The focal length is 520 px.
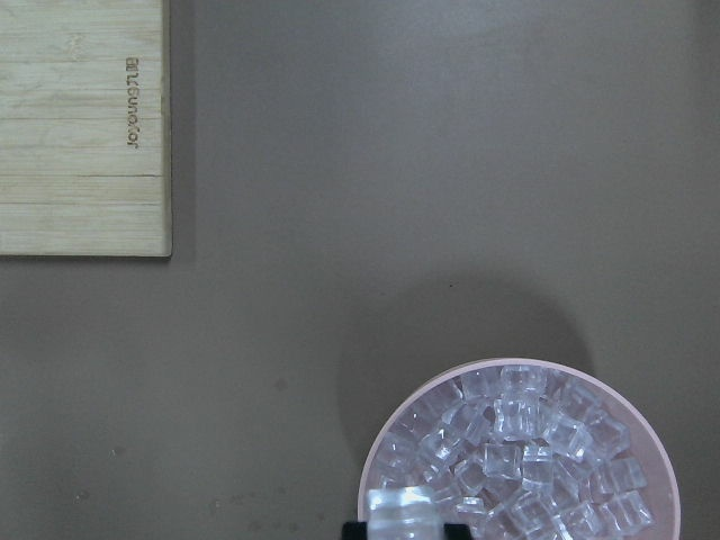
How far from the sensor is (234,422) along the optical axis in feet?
1.428

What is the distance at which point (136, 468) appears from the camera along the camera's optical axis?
17.47 inches

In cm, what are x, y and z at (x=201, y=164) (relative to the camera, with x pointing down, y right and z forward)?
(-8.5, -13.0, 42.4)

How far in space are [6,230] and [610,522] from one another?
50.6 cm

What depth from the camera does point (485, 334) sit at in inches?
16.33

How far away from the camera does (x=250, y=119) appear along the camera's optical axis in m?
0.419

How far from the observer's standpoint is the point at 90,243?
42.0 cm

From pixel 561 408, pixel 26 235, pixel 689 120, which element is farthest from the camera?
pixel 26 235

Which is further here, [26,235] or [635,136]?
[26,235]

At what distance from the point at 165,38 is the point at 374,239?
22.9 centimetres

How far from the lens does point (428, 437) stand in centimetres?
35.6

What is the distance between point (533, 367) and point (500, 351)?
0.284 ft

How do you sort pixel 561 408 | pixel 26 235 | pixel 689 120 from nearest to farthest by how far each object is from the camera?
1. pixel 561 408
2. pixel 689 120
3. pixel 26 235

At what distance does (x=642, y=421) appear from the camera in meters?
0.313

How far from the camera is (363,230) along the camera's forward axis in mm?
418

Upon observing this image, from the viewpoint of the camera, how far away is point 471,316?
41.5 centimetres

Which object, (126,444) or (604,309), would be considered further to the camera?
(126,444)

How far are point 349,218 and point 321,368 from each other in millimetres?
125

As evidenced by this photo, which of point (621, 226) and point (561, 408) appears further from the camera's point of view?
point (621, 226)

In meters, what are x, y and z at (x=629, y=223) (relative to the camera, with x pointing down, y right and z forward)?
(-0.035, 0.207, 0.401)

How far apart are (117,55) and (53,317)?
0.223 m

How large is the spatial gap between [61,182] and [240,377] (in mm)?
213

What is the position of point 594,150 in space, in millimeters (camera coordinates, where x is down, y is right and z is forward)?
(-91, 179, 400)
